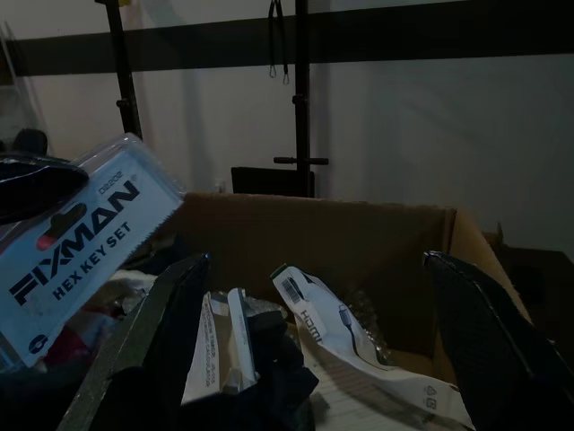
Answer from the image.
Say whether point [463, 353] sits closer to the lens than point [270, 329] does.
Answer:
Yes
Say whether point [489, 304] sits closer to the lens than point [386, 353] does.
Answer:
Yes
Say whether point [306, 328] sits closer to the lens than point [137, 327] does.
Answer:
No
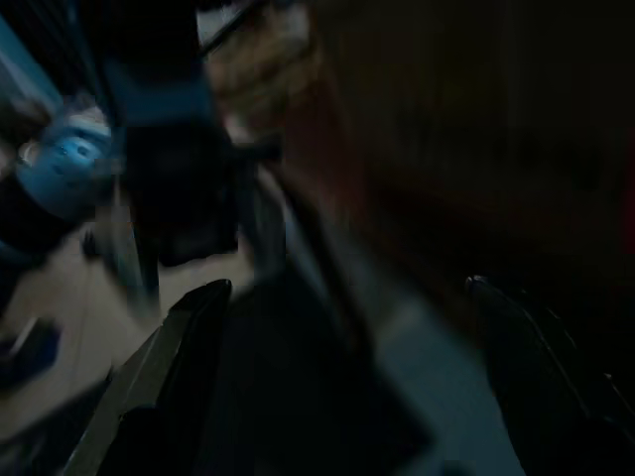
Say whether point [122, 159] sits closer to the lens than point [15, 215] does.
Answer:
Yes
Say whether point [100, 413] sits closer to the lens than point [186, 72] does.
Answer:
Yes
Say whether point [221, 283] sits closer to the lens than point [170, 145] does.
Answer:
Yes
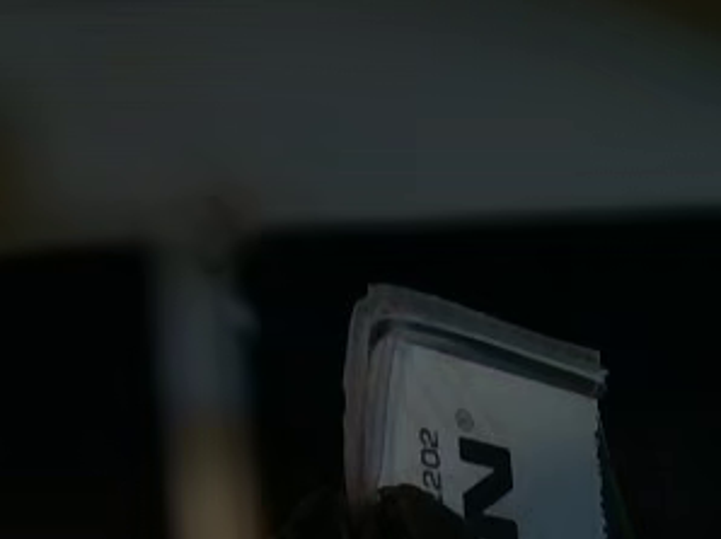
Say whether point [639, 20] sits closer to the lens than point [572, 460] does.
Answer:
No
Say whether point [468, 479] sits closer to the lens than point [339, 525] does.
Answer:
No
